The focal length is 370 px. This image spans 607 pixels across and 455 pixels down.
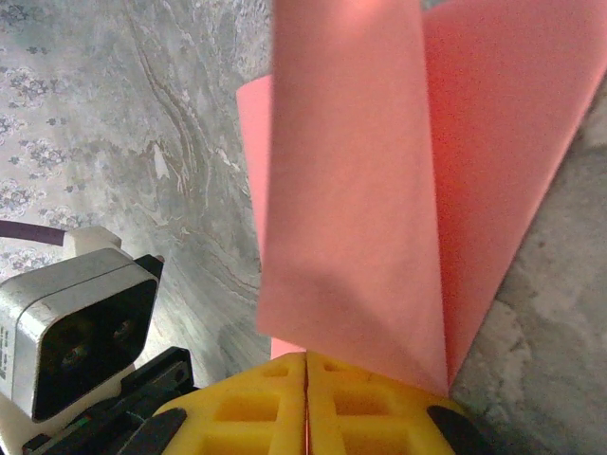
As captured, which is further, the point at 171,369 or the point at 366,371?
the point at 171,369

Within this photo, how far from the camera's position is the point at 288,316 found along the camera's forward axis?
0.277 feet

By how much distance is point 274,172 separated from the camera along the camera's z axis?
0.078 meters

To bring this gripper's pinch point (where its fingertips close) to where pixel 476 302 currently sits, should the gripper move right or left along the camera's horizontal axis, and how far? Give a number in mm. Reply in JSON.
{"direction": "right", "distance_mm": 25}

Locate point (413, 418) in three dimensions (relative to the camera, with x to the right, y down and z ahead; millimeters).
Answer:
(18, 31, 60)

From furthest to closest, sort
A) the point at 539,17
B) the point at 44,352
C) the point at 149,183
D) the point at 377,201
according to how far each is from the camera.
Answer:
the point at 149,183, the point at 44,352, the point at 377,201, the point at 539,17

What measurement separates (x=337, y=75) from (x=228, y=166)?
6.4 centimetres

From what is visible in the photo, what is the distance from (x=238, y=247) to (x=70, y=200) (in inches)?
25.68

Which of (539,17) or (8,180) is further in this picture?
(8,180)

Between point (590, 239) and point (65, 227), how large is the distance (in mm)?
752

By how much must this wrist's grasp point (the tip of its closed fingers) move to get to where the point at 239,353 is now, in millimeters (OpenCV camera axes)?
(-28, 16, 59)

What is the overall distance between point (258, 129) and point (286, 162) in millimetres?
26

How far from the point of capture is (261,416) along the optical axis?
0.238ft

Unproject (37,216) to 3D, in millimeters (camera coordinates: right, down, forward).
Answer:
(-452, -19, 620)

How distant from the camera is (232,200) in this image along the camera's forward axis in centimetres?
12.2

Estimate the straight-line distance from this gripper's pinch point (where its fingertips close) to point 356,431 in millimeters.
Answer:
36

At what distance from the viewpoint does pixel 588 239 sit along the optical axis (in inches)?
1.70

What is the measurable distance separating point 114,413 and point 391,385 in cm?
12.3

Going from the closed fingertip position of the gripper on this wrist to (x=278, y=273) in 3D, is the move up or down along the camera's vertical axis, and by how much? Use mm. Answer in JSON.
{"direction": "up", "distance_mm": 25}

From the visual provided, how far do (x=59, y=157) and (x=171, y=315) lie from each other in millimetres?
545

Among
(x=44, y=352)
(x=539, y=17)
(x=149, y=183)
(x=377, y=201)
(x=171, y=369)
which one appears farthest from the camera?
(x=149, y=183)

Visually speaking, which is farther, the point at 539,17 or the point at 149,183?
the point at 149,183

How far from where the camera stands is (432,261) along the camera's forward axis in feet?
0.194

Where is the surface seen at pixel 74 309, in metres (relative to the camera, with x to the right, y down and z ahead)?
(-0.064, 0.023, 0.102)

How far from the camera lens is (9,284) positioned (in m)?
0.102

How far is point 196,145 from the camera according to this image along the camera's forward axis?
13.7cm

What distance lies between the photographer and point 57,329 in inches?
3.90
